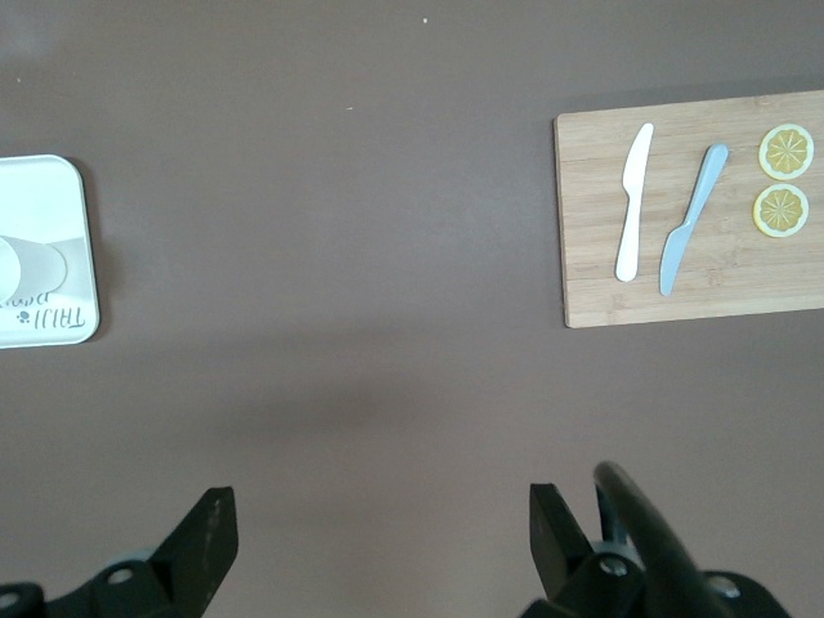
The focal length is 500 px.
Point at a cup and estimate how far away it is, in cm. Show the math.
Position in the image: (19, 271)
Opposite edges: (33, 242), (33, 295)
Size in pixels = 295 − 242 = 53 px
Real size ≈ 5.9 cm
Depth = focal length × real size ÷ size in pixels = 500 × 5.9 ÷ 53 = 55.7 cm
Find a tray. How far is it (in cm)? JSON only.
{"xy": [58, 219], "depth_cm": 58.1}
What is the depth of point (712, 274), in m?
0.563
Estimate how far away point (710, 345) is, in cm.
58.1
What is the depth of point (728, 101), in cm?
54.3
